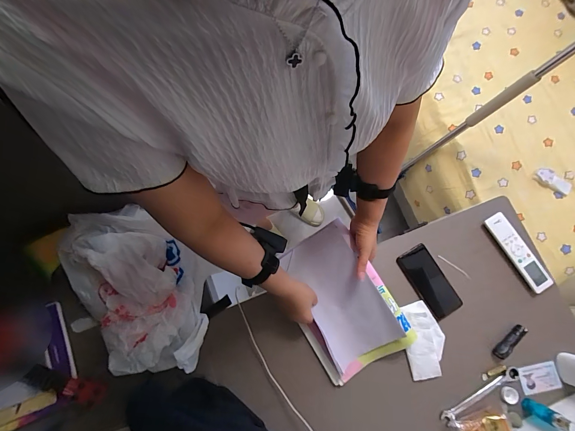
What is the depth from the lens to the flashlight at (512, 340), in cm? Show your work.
Edge pixels: (524, 326), (496, 357)
Physical size across the line of sight ≈ 9.3 cm
Size in the image = √((524 - 496)² + (357 - 326)²) = 42 px
Focal length ≈ 280 px
Depth = focal length × physical size / size in the image = 280 × 9.3 / 42 = 62.0 cm
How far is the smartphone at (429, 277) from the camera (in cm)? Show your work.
Edge pixels: (408, 251), (450, 314)
Physical size across the line of sight ≈ 17.9 cm
Size in the image = √((450 - 408)² + (314 - 251)²) = 76 px
Depth = focal length × physical size / size in the image = 280 × 17.9 / 76 = 65.9 cm
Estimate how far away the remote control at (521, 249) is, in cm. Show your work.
Edge pixels: (491, 216), (545, 289)
Physical size across the line of sight ≈ 21.9 cm
Size in the image = √((545 - 491)² + (289 - 216)²) = 91 px
Depth = focal length × physical size / size in the image = 280 × 21.9 / 91 = 67.4 cm
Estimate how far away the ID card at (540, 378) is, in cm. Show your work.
Edge pixels: (520, 382), (558, 373)
Physical size across the line of sight ≈ 8.7 cm
Size in the image = √((558 - 520)² + (382 - 373)²) = 39 px
Depth = focal length × physical size / size in the image = 280 × 8.7 / 39 = 62.5 cm
